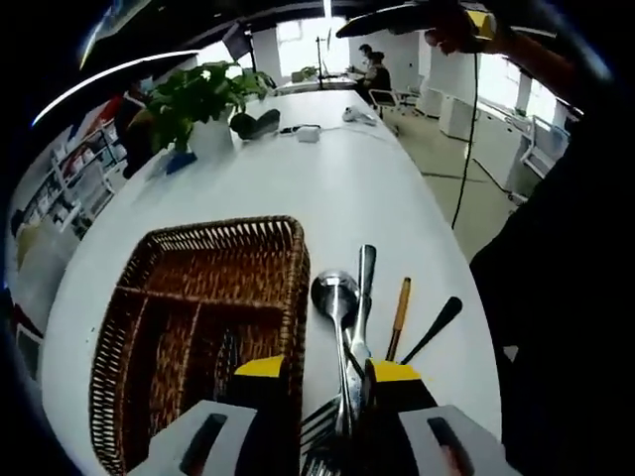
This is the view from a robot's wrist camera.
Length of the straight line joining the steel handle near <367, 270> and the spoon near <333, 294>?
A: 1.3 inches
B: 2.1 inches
B
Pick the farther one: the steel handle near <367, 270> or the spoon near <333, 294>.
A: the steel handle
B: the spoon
A
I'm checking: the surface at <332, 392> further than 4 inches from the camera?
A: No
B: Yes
B
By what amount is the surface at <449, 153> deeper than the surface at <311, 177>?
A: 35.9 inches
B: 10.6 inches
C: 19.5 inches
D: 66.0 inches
D
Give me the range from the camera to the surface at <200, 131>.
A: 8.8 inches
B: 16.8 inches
B
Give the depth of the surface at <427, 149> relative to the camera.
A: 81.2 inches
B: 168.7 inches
A
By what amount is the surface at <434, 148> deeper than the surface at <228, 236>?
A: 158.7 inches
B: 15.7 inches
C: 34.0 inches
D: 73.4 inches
D
